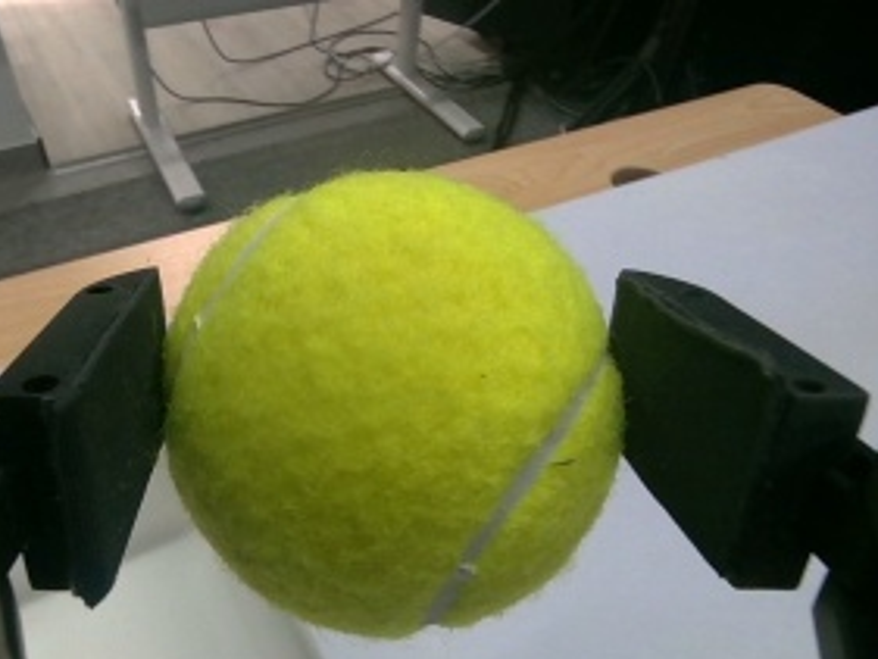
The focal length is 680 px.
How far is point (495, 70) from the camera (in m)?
2.133
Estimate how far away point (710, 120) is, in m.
0.594
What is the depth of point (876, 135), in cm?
54.0
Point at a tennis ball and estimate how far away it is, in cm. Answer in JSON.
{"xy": [392, 379], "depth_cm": 8.6}
